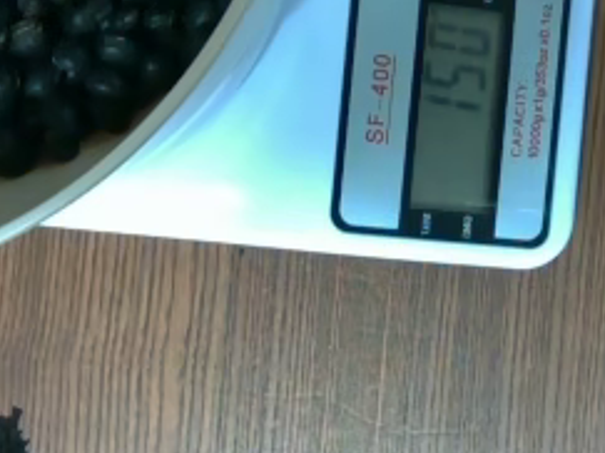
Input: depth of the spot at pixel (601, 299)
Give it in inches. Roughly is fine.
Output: 8in.
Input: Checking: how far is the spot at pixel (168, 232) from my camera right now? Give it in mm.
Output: 211mm.
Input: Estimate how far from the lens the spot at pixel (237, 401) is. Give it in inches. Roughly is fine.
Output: 9in.
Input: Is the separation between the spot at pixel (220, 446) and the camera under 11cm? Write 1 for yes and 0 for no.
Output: 0
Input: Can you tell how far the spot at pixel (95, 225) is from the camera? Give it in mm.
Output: 215mm.
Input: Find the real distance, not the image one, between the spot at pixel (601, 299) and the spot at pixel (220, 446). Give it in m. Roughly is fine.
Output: 0.11m.
